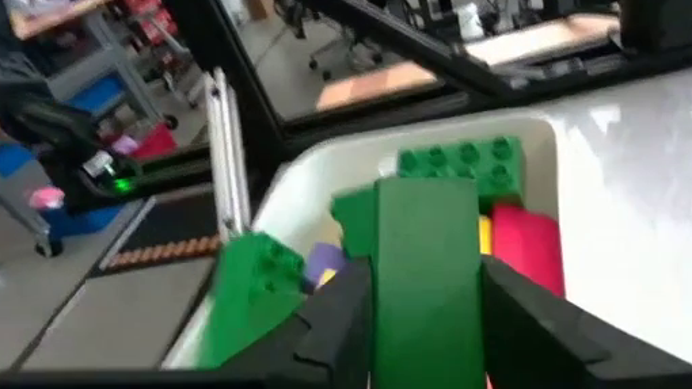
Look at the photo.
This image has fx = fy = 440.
- For this photo, is the long green block @ [422, 278] or the spot at [83, 254] closer to the camera?
= long green block @ [422, 278]
- Has the spot at [101, 87] got more than 7 feet of space between it and the camera? Write 1 for yes and 0 for no.
= 1
- What depth does the camera see the spot at [38, 243] at? Give it in feet. Leave out the unit.
= 8.5
- Not the pixel distance, the real one: how far is the spot at [101, 87] from the long green block @ [422, 278]? Give it in feet. Leave out the unit.
= 10.6
- What is the distance between the camera and the spot at [95, 3]? Give it in feet. Leave out the unit.
= 8.4
- The spot at [327, 71] is how far from the camera? Give it in feet. Leave out the unit.
= 9.6
